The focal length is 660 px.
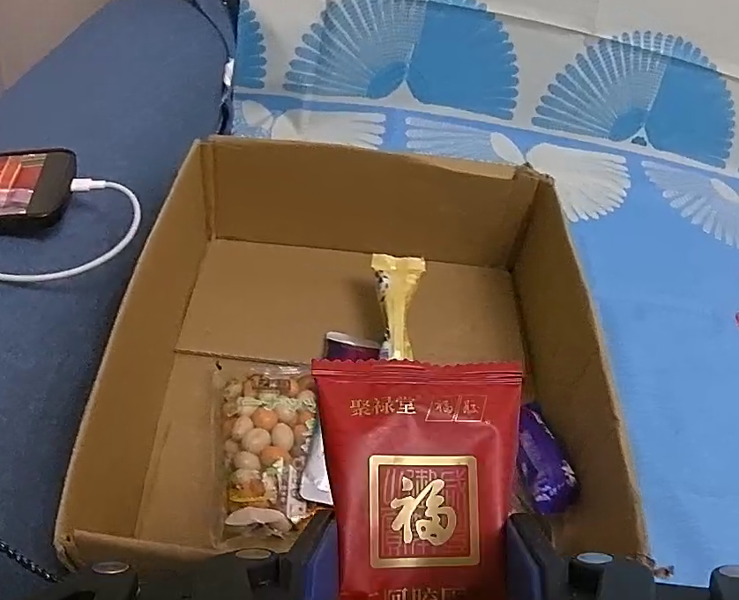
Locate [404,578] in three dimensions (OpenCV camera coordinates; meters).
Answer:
(0.007, 0.062, 0.138)

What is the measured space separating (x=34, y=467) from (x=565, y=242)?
0.36 m

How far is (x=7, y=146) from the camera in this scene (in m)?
0.42

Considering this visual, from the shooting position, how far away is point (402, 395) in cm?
15.6

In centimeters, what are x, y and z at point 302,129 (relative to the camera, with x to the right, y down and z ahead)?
(-7.8, -19.6, 73.6)

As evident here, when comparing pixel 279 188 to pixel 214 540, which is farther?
pixel 279 188

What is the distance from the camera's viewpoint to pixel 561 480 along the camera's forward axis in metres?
0.36

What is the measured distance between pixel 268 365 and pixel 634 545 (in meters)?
0.28

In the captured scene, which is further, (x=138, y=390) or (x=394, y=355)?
(x=394, y=355)

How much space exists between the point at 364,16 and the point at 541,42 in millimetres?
202

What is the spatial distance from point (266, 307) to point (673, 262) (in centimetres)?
42.1

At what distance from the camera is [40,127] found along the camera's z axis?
1.460ft

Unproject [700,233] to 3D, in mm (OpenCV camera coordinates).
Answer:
(374, -84, 679)

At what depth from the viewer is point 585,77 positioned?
2.355ft

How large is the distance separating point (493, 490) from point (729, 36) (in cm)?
76.1

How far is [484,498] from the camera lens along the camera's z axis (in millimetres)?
146

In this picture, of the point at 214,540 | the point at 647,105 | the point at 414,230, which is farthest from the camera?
the point at 647,105

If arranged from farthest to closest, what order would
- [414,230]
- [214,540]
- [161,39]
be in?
[161,39] → [414,230] → [214,540]

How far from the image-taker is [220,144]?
492 mm

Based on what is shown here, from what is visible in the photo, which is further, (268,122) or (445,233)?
(268,122)

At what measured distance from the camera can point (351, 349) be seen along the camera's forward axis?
1.524 ft

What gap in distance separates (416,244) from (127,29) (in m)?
0.37

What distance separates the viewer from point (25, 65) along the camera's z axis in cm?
93.9
